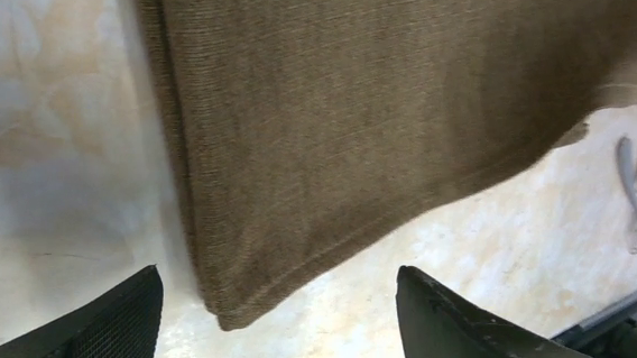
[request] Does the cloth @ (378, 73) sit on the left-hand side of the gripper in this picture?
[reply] no
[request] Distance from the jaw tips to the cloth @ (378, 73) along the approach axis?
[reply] 74 mm
